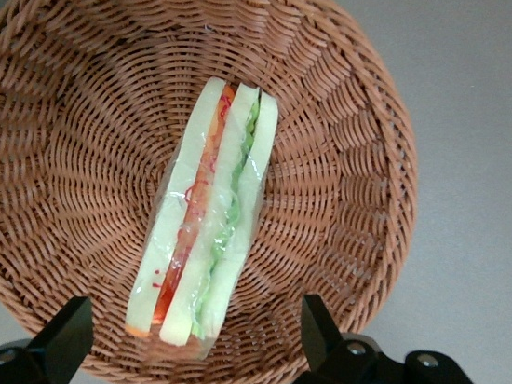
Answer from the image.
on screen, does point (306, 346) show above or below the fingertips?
In the picture, point (306, 346) is below the fingertips.
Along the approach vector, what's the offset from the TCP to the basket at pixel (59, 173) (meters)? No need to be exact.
Approximately 0.11 m.
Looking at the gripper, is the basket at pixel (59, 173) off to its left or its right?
Left, I think.
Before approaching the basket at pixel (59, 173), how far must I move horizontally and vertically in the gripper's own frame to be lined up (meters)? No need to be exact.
The gripper should go 0.13 m left and 0.04 m up.
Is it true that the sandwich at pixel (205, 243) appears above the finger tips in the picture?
Yes.
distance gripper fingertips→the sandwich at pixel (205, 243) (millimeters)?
I'd put it at 28 mm.
